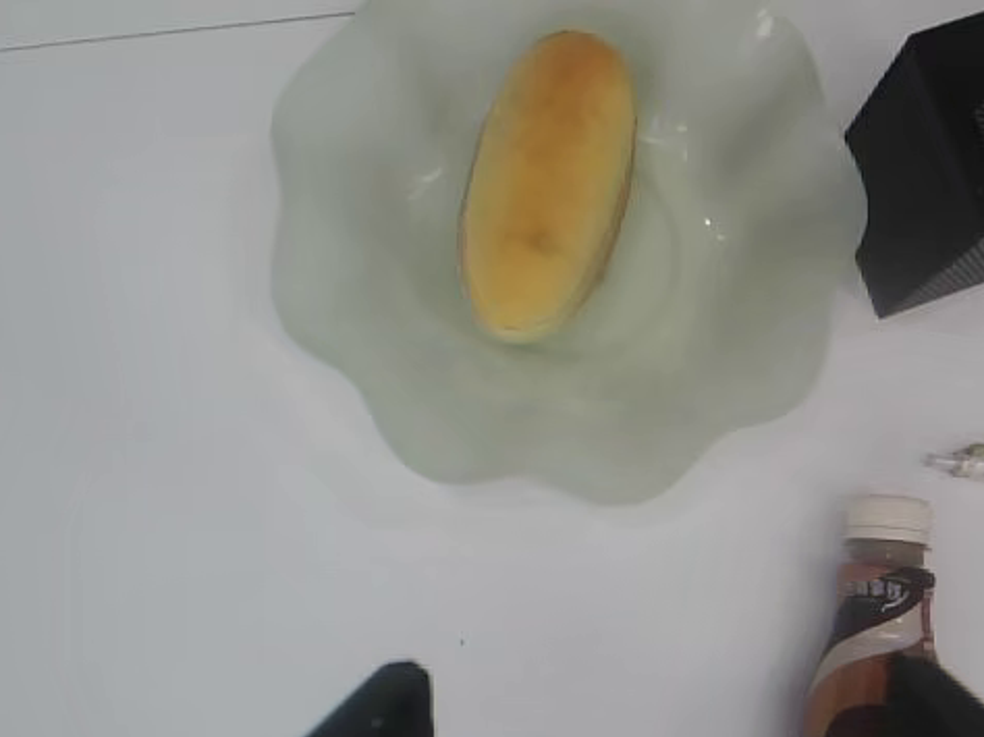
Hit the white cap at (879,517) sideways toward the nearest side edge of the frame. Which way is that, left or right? right
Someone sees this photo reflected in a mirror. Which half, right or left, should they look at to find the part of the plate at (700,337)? left
